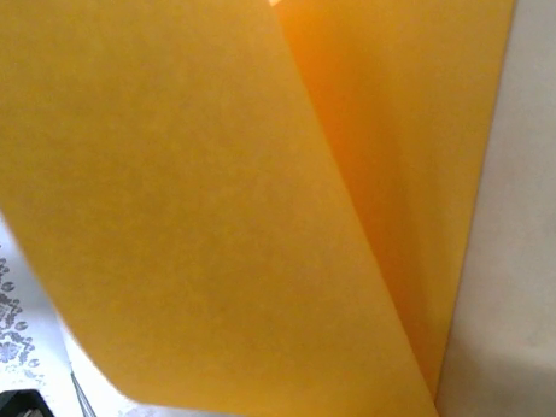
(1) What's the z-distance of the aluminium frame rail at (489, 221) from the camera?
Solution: This image doesn't seem to have an aluminium frame rail in it.
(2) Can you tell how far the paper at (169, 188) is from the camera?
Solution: Roughly 57 millimeters from the viewpoint.
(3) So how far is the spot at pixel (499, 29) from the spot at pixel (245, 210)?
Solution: Around 34 millimeters.
